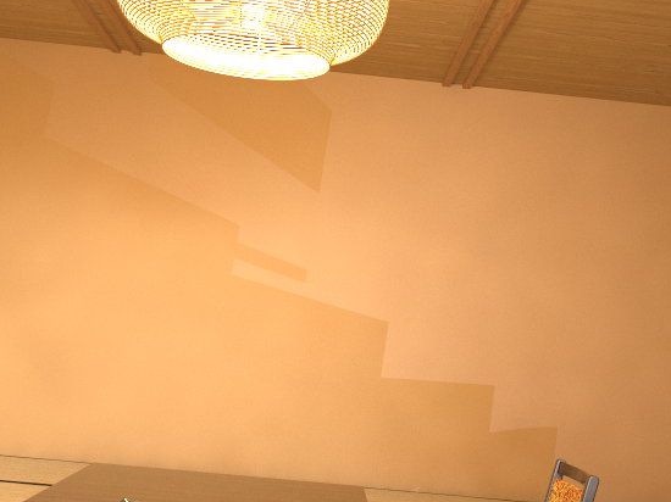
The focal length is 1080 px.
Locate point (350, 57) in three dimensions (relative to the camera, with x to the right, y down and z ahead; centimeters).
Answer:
(5, -57, 330)

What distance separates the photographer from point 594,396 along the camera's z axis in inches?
258

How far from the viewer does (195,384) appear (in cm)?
653

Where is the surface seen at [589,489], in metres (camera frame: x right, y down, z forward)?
(0.78, 0.73, 3.25)

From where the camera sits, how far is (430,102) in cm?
669

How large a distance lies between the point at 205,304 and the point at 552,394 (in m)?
2.19

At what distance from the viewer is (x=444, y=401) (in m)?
6.54

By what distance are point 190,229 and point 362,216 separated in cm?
105

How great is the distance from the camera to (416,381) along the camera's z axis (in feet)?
21.5

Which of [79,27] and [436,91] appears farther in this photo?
[436,91]

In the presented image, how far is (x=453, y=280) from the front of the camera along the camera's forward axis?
660 cm

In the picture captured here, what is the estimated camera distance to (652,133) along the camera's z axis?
6.69 meters

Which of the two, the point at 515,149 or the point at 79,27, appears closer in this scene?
the point at 79,27

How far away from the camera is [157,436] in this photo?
6.51 m

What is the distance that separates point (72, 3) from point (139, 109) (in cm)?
98

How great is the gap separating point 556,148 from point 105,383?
10.2ft

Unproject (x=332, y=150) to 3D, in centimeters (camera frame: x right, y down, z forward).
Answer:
(-2, -61, 666)

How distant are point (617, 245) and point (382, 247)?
1.45m

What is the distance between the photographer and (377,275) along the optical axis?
6.60 m

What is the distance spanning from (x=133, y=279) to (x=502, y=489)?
102 inches
